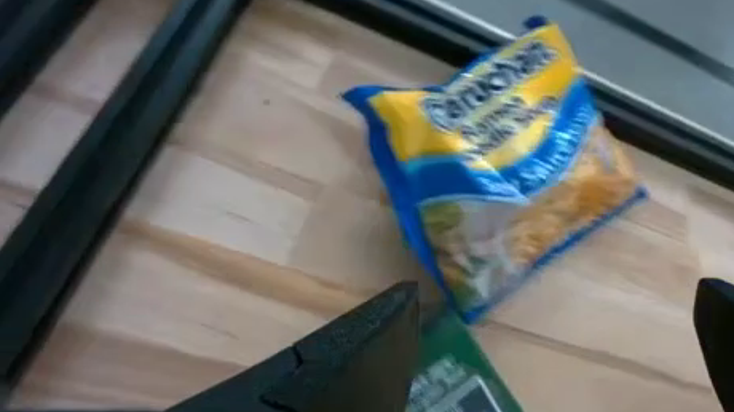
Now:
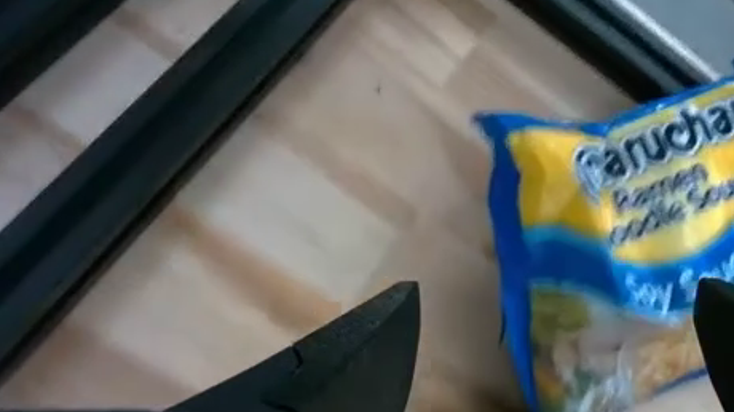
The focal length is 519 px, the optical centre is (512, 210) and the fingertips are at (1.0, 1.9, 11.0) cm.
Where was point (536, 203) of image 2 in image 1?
[403, 143]
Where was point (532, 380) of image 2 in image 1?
[439, 274]
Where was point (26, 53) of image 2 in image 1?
out of view
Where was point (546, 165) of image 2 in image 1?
[403, 114]
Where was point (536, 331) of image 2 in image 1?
[431, 237]
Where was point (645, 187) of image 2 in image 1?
[481, 120]
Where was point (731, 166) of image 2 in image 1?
[538, 93]
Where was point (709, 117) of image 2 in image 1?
[515, 64]
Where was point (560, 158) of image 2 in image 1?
[412, 108]
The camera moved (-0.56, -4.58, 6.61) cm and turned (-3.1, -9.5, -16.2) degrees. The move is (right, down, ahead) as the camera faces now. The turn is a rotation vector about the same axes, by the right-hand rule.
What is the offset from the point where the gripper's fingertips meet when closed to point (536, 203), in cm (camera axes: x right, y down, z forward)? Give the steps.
Same point in image 1: (403, 143)
Lens distortion: small
Without the rotation = (403, 143) rotated by (3.1, 9.5, 16.2) degrees = (515, 100)
Shift in y = 100 − 203 = -103 px
Pixels from centre = 100 − 210 = -110 px
Depth = (focal length × move down − pixels from centre × move ahead) ÷ shift = (519 × (-4.58) − (-110) × 6.61) ÷ (-103) = (-2377.02 − (-727.1)) ÷ (-103) = -1649.92 ÷ (-103) = 16.0 cm
Right of the camera = (x − centre x) × depth ÷ focal length = (536 − 512) × 16.0 ÷ 519 = 0.7 cm
Down from the camera = (y − centre y) × depth ÷ focal length = (203 − 210) × 16.0 ÷ 519 = -0.2 cm
From the fingertips = (right, down, depth) − fingertips = (0.7, -0.2, 16.0) − (1.0, 1.9, 11.0) = (-0.3, -2.1, 5.0) cm
Between the fingers? no
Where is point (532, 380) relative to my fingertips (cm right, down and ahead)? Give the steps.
Same point in image 1: (439, 274)
Lens distortion: small
Without the rotation = (439, 274) rotated by (3.1, 9.5, 16.2) degrees = (514, 235)
Shift in y = 235 − 380 = -145 px
Pixels from centre = 235 − 210 = 25 px
Depth = (focal length × move down − pixels from centre × move ahead) ÷ shift = (519 × (-4.58) − 25 × 6.61) ÷ (-145) = (-2377.02 − 165.25) ÷ (-145) = -2542.27 ÷ (-145) = 17.5 cm
Right of the camera = (x − centre x) × depth ÷ focal length = (532 − 512) × 17.5 ÷ 519 = 0.7 cm
Down from the camera = (y − centre y) × depth ÷ focal length = (380 − 210) × 17.5 ÷ 519 = 5.7 cm
From the fingertips = (right, down, depth) − fingertips = (0.7, 5.7, 17.5) − (1.0, 1.9, 11.0) = (-0.3, 3.8, 6.5) cm
Between the fingers? no
